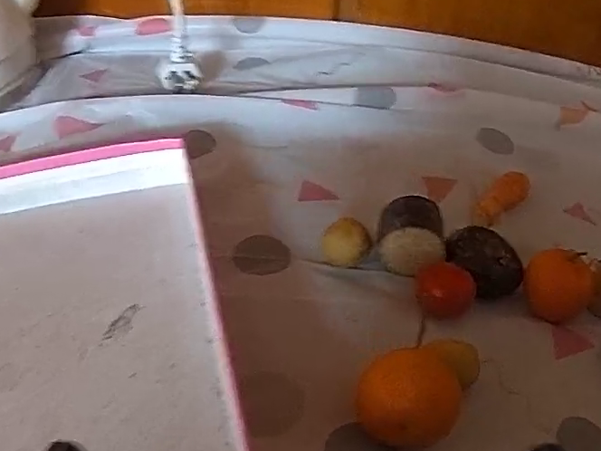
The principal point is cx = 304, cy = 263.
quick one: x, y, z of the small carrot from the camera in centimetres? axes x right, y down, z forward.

(13.0, -6.0, 33.5)

